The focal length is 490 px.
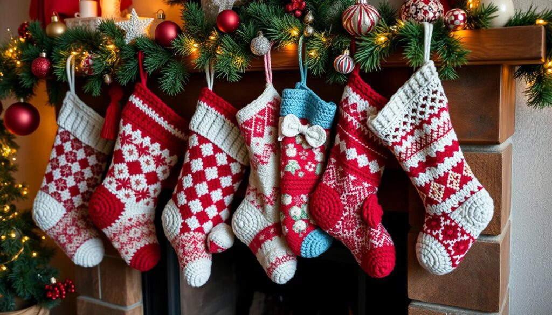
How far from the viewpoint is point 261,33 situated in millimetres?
1192

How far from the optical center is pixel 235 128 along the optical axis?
130 centimetres

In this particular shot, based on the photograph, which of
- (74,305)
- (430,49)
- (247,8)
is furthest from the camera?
(74,305)

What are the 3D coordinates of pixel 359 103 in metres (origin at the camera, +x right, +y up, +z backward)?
(0.19, 0.12, -1.10)

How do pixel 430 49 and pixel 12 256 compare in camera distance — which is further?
pixel 12 256

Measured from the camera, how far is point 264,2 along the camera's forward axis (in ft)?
4.19

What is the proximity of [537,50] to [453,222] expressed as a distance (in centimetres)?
38

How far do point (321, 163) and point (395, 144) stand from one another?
210 mm

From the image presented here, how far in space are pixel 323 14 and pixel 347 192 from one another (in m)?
0.43

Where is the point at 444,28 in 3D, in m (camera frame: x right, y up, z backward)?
(0.35, 0.27, -1.01)

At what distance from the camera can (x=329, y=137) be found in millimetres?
1194

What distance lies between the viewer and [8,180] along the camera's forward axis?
1.74m

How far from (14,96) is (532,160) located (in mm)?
1802

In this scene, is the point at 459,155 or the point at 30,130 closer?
the point at 459,155

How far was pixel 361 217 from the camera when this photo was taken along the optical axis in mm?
1142

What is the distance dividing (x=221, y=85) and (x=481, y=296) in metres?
0.85

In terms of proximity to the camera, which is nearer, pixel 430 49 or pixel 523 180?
pixel 430 49

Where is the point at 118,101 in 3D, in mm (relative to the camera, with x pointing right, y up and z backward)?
(-497, 177, -1538)

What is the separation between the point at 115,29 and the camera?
1394 millimetres

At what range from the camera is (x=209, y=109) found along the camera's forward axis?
1.29m

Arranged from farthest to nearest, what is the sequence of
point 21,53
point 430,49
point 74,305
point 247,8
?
point 74,305 → point 21,53 → point 247,8 → point 430,49

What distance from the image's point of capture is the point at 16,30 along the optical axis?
2.09 m

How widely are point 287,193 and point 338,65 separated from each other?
33cm
